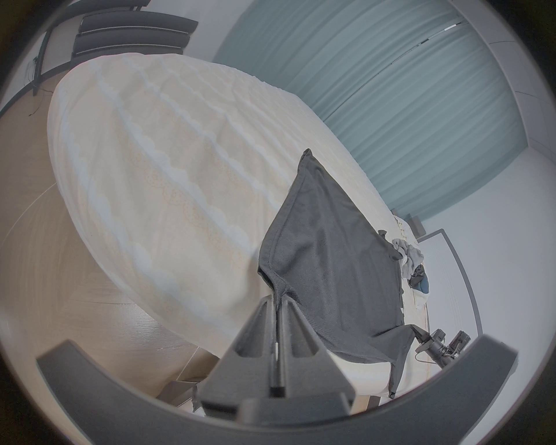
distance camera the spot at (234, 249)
About 13.9cm from the camera.
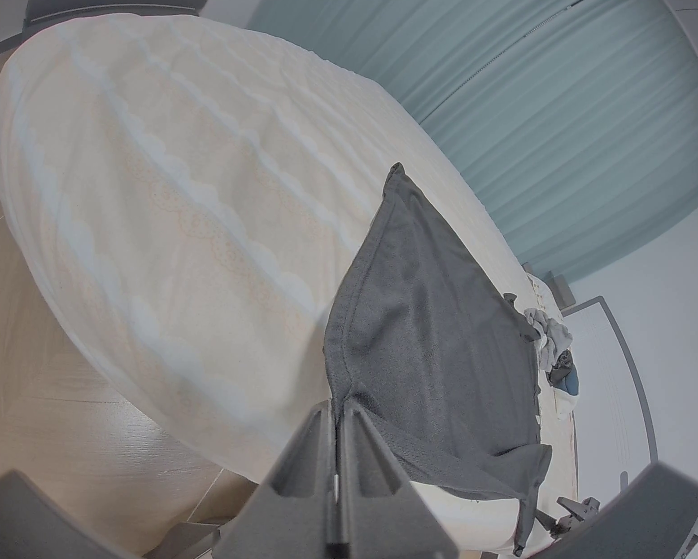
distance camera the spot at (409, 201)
About 33.3cm from the camera.
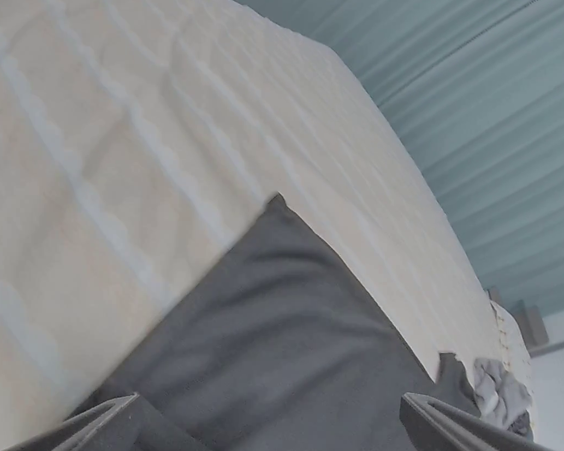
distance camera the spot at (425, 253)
About 63.6cm from the camera.
